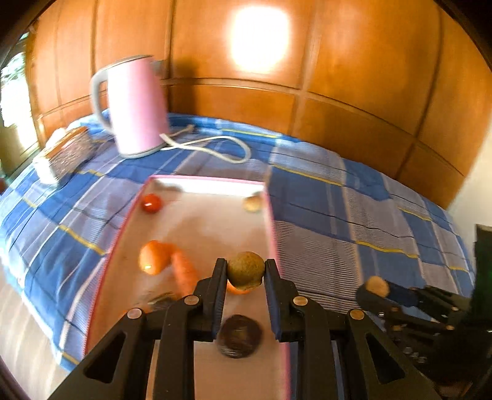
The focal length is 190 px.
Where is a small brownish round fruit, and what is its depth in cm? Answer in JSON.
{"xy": [246, 270], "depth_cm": 10.9}
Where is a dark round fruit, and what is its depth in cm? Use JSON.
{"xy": [239, 336], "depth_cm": 14.2}
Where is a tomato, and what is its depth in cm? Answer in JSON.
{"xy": [151, 203], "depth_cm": 24.8}
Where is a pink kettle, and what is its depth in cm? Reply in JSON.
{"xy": [134, 105], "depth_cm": 30.1}
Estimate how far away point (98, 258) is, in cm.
19.3
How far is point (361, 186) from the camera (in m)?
0.388
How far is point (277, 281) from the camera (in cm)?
9.2
